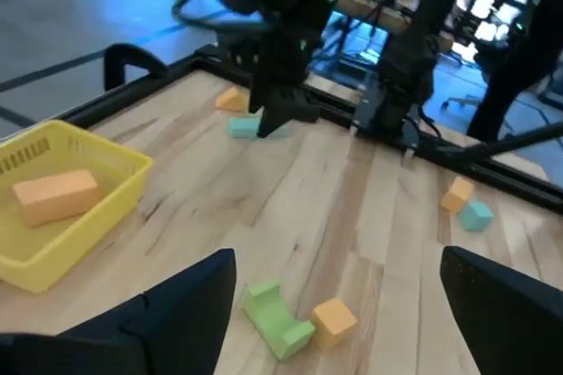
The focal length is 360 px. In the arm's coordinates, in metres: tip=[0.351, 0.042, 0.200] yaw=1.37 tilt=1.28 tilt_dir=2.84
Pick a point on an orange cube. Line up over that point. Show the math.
Orange cube: pixel (335, 318)
Spot straight below the gripper: below the image
Error right in the image ≈ 0.068 m
Error up in the image ≈ 0.107 m
Image right, in the arm's axes = (cos(yaw), sin(yaw)) = (cos(1.37), sin(1.37)) = (0.199, 0.980)
Image up, in the arm's axes = (-sin(yaw), cos(yaw)) = (-0.980, 0.199)
Move = error right × image right + error up × image up = 0.068 × (0.199, 0.980) + 0.107 × (-0.980, 0.199) = (-0.091, 0.088) m
Target = tip + move = (0.351, 0.042) + (-0.091, 0.088) = (0.260, 0.130) m
Distance to move = √((-0.091)² + 0.088²) = 0.127 m
Lined up before moving (within 0.02 m)? 0.127 ≥ 0.02, so no
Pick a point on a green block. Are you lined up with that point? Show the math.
Green block: pixel (278, 320)
Spot straight below the gripper: below the image
Error right in the image ≈ 0.022 m
Error up in the image ≈ 0.106 m
Image right, in the arm's axes = (cos(yaw), sin(yaw)) = (cos(1.37), sin(1.37)) = (0.199, 0.980)
Image up, in the arm's axes = (-sin(yaw), cos(yaw)) = (-0.980, 0.199)
Move = error right × image right + error up × image up = 0.022 × (0.199, 0.980) + 0.106 × (-0.980, 0.199) = (-0.100, 0.043) m
Target = tip + move = (0.351, 0.042) + (-0.100, 0.043) = (0.251, 0.085) m
Distance to move = √((-0.100)² + 0.043²) = 0.109 m
Lined up (within 0.02 m)? 0.109 ≥ 0.02, so no
